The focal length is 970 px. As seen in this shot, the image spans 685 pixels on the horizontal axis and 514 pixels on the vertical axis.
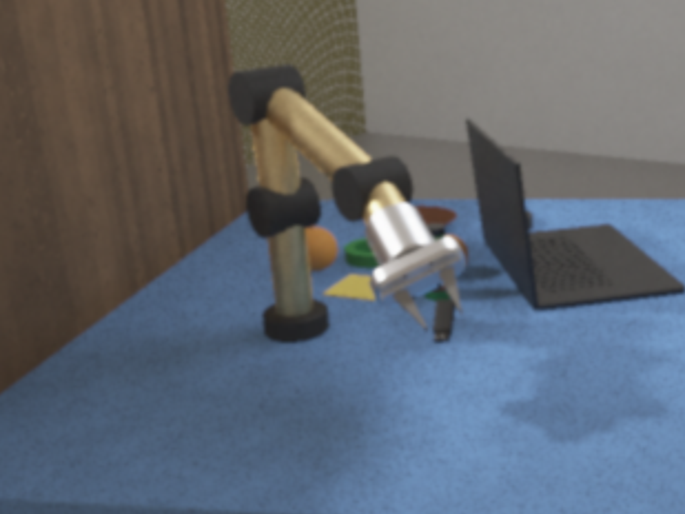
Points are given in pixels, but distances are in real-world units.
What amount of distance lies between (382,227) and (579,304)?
0.408 meters

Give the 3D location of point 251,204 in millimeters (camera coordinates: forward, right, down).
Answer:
(1373, -123, -72)

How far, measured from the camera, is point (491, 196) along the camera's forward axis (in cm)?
158.6

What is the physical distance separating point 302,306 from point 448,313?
13.79 inches

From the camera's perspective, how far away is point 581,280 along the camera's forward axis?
1.492m

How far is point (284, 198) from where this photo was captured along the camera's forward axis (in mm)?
1345

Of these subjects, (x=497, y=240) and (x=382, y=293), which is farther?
(x=497, y=240)

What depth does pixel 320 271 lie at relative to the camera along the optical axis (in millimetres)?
1686

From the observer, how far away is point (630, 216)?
6.025ft

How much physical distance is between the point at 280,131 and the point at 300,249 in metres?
0.172

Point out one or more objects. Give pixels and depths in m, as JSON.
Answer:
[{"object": "laptop", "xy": [559, 253], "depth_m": 1.622}]

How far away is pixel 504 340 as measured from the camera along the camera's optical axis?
4.380 feet

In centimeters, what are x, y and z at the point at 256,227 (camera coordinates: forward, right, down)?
(137.9, -11.8, -4.2)

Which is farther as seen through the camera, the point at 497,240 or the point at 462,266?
the point at 497,240

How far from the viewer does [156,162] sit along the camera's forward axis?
1795 millimetres

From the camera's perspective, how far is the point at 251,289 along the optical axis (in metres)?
1.631

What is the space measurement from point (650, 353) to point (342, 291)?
0.525 meters
